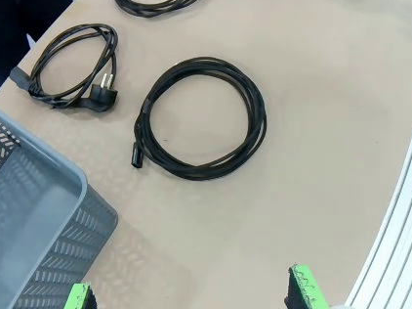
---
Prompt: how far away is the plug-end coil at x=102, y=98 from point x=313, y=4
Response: approximately 36.7 centimeters

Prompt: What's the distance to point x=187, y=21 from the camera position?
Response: approximately 52.3 centimeters

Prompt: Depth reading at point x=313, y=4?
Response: approximately 52.8 centimeters

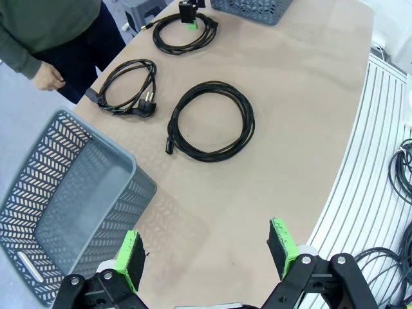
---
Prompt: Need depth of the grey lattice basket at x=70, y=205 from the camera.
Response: approximately 42.5 centimeters

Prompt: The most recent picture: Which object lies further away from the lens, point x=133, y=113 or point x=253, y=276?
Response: point x=133, y=113

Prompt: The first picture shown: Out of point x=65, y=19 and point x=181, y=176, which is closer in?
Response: point x=181, y=176

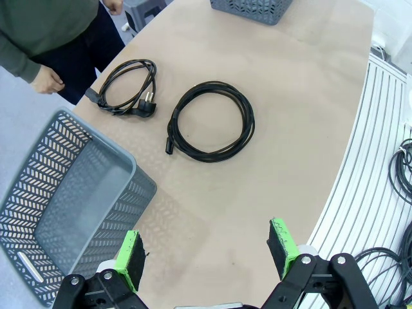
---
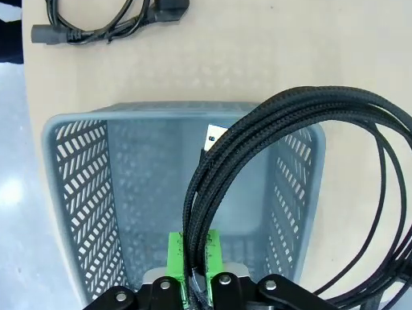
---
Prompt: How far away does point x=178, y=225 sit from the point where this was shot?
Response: approximately 37.0 centimeters

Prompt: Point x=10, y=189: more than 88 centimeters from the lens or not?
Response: yes

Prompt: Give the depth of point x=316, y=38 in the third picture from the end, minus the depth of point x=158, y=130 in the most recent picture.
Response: 17.3 centimeters

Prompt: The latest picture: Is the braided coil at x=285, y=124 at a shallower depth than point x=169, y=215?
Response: yes

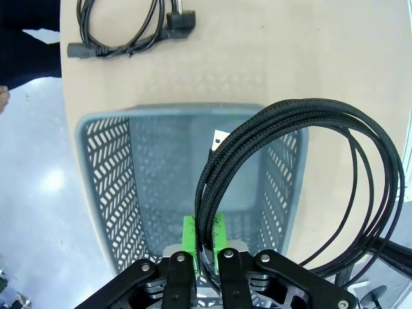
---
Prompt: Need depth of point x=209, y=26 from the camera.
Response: approximately 26.9 centimeters

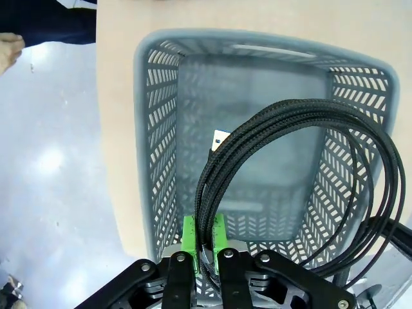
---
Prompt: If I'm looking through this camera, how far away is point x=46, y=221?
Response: approximately 144.2 centimeters

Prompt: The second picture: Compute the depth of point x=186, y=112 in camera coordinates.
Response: approximately 46.2 centimeters

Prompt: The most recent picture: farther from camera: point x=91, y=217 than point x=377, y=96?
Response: yes

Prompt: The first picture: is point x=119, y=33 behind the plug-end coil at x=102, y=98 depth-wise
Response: yes

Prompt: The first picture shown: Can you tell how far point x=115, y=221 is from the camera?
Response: approximately 40.3 centimeters

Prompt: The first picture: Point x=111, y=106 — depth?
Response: approximately 47.3 centimeters

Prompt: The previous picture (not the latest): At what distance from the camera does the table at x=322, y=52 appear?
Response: approximately 27.6 centimeters

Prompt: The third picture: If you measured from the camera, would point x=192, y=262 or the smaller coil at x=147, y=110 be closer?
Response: point x=192, y=262

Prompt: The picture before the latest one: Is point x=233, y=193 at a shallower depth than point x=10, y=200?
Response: yes

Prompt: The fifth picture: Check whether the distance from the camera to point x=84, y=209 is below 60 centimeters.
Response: no

